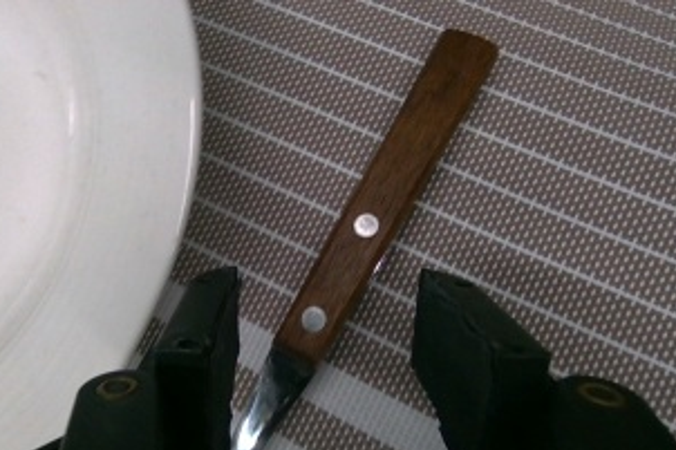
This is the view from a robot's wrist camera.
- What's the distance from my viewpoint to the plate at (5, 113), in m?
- The plate at (5, 113) appears at a camera distance of 0.150 m.
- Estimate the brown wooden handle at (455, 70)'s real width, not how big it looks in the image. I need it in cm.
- Side to side, the width of the brown wooden handle at (455, 70) is about 1.5 cm.
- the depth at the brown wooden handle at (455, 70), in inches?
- The brown wooden handle at (455, 70) sits 5.2 in from the camera.
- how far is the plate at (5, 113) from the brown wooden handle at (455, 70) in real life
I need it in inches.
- The estimated distance from the plate at (5, 113) to the brown wooden handle at (455, 70) is 5.3 in.
